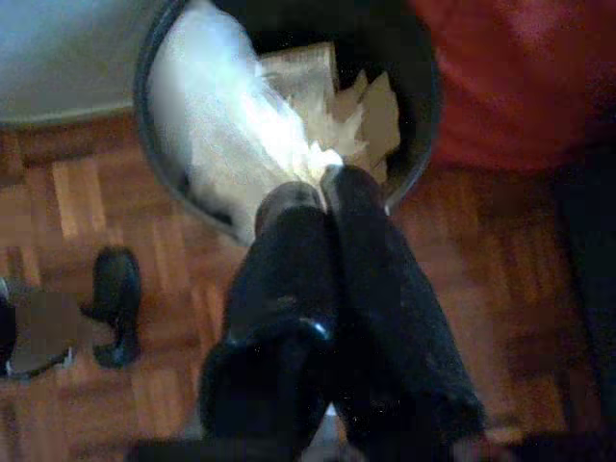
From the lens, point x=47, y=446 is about 25 in away.
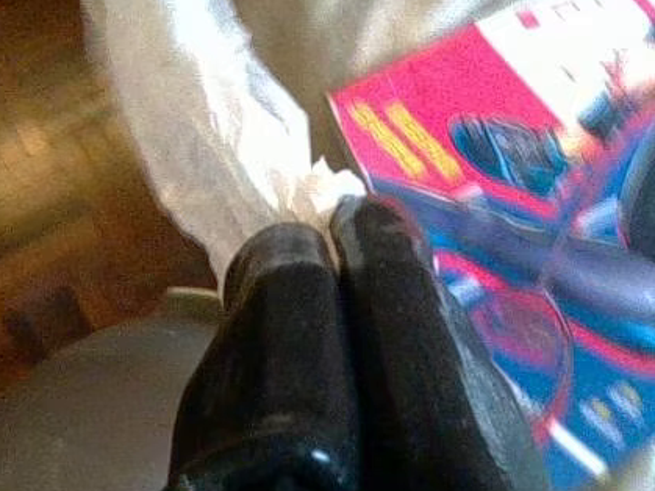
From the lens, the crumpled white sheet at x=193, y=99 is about 5 in away.
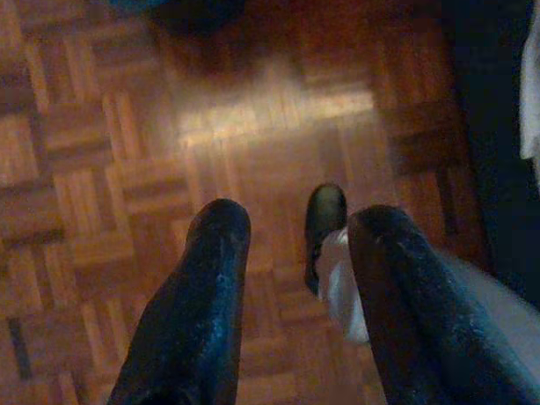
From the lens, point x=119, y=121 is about 26 in away.
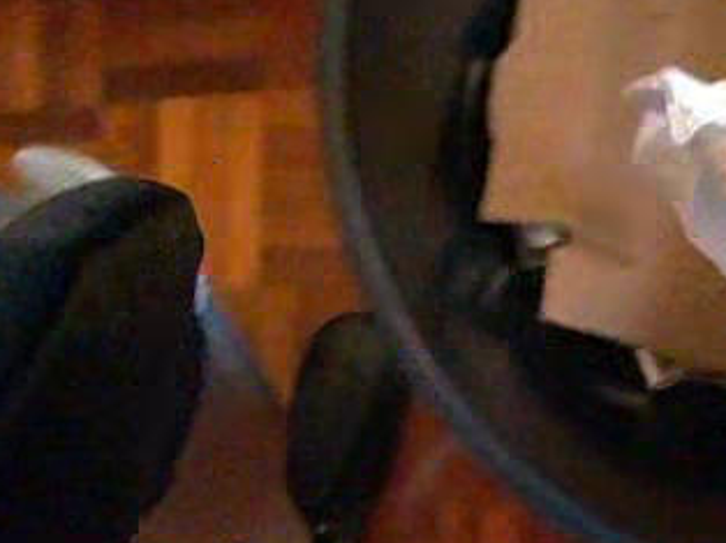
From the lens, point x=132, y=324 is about 3 in away.
